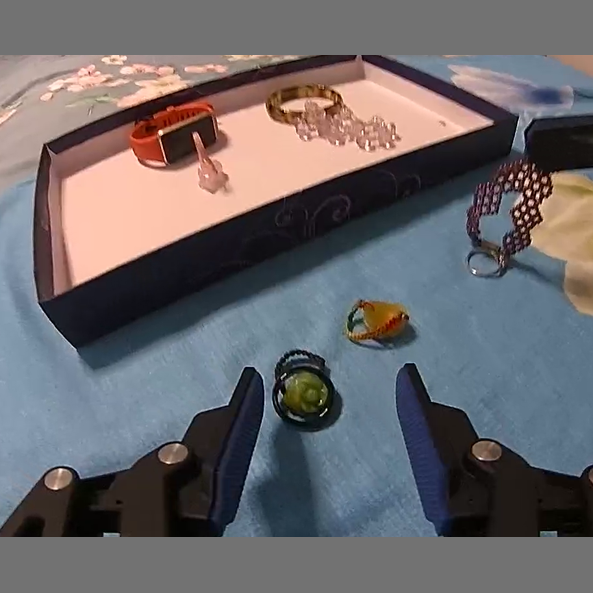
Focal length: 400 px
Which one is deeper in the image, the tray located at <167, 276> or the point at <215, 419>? Given the point at <215, 419> and the tray located at <167, 276>, the farther one from the lens is the tray located at <167, 276>.
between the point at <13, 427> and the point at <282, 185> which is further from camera Comparing the point at <282, 185> and the point at <13, 427>, the more distant object is the point at <282, 185>.
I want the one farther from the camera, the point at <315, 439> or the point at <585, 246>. Of the pair the point at <315, 439> and the point at <585, 246>, the one farther out is the point at <585, 246>.
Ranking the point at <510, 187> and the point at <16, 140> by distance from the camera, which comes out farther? Comparing the point at <16, 140> and the point at <510, 187>, the more distant object is the point at <16, 140>.
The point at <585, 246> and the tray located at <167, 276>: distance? A straight line from the point at <585, 246> to the tray located at <167, 276> would be 8.6 inches long.
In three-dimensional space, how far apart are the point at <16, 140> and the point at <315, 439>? The real-world distance between the point at <16, 140> and the point at <315, 439> is approximately 22.7 inches.
